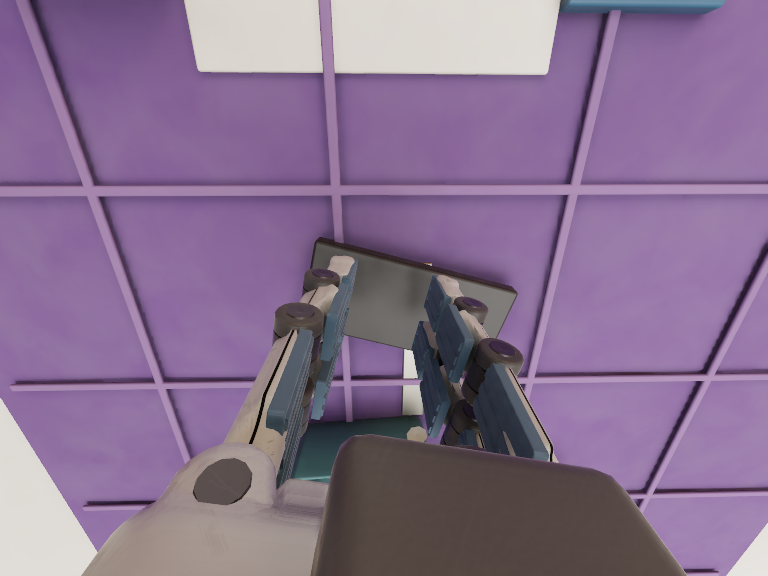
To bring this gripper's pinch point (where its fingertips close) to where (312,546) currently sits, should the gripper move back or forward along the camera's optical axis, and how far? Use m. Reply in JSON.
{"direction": "back", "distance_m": 0.109}

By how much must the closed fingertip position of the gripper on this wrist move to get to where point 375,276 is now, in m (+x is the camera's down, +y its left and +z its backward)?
(-0.025, 0.006, -0.040)

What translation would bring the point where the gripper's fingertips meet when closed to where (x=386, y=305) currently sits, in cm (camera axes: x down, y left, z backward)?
(-0.7, 0.0, -4.7)

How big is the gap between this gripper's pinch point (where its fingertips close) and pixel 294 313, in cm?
6.4

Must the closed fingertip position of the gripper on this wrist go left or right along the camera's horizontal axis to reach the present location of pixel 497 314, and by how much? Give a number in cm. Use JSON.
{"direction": "right", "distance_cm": 7.2}

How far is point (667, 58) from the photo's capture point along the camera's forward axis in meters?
0.159

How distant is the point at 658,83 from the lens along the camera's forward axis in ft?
0.537

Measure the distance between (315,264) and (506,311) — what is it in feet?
0.407

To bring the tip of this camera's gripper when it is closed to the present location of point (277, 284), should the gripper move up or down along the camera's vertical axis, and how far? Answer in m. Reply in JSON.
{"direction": "up", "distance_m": 0.020}

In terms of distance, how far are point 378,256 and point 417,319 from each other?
0.049m

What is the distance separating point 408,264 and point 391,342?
56 mm

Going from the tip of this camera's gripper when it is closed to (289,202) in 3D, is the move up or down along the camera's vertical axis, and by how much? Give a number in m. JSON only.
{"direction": "up", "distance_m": 0.069}

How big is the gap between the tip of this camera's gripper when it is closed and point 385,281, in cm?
4.6

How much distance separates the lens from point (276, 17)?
0.147m

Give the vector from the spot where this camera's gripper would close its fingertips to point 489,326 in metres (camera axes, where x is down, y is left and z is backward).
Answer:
(0.007, -0.068, -0.052)

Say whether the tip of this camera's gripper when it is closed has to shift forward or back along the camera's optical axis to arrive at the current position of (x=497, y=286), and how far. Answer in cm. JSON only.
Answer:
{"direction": "forward", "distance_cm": 4.3}

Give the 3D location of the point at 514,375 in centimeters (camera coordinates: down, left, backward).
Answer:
(2.6, -3.8, -9.0)

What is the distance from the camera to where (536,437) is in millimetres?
69

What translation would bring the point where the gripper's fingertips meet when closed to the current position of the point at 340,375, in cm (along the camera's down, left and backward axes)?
(4.9, 3.5, -8.6)

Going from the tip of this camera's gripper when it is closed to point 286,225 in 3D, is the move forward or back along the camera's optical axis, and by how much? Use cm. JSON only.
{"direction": "forward", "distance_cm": 4.0}
